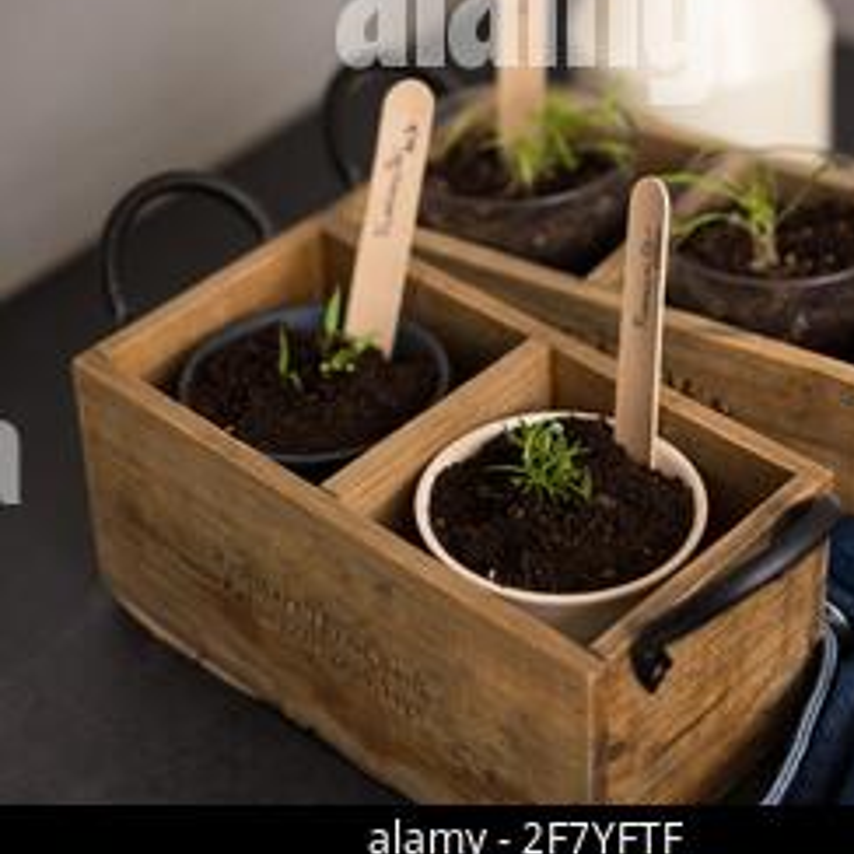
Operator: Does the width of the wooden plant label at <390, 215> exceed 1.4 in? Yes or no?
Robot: no
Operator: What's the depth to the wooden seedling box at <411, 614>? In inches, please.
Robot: 37.0 in
